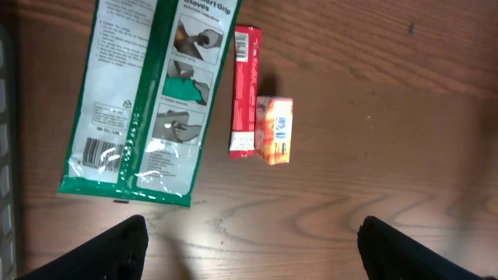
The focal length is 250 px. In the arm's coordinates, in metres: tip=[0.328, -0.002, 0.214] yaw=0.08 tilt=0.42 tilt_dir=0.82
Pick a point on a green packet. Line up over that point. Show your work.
Green packet: pixel (148, 85)
Spot straight below the gripper: (193, 138)
Gap right in the image: about -0.045 m
Gap up in the image: about 0.059 m
Image right, in the arm's axes = (cos(yaw), sin(yaw)) = (cos(0.08), sin(0.08)) = (0.997, 0.080)
Image up, in the arm's axes = (-sin(yaw), cos(yaw)) = (-0.080, 0.997)
Move = gap right * image right + gap up * image up = -0.045 * (0.997, 0.080) + 0.059 * (-0.080, 0.997) = (-0.050, 0.055) m
Goal = tip + move = (0.328, -0.002) + (-0.050, 0.055) = (0.278, 0.053) m
Length of the move = sqrt((-0.050)^2 + 0.055^2) = 0.074 m
Lined up before the move (within 0.02 m)? 0.074 >= 0.02, so no
